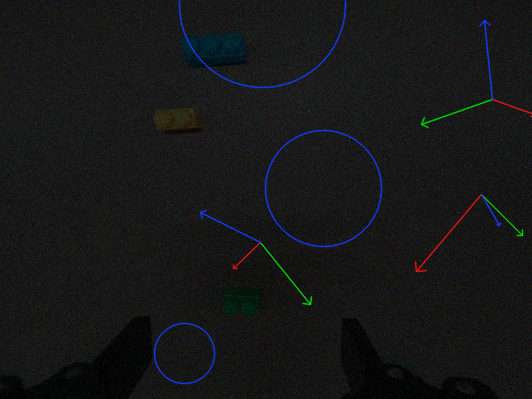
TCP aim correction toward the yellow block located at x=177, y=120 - Left: 13.2 centimeters, up: 16.1 centimeters.
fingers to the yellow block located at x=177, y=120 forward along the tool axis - 34.9 centimeters.
